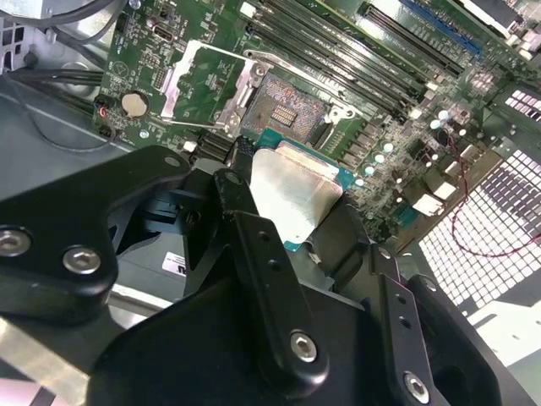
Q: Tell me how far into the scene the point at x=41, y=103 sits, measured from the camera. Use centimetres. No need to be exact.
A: approximately 28 cm
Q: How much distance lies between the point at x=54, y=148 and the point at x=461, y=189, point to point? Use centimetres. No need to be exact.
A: approximately 33 cm
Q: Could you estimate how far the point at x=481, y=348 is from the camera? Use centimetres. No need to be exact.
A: approximately 9 cm
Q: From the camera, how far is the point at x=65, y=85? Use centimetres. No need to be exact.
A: approximately 29 cm
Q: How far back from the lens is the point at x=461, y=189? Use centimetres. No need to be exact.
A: approximately 29 cm
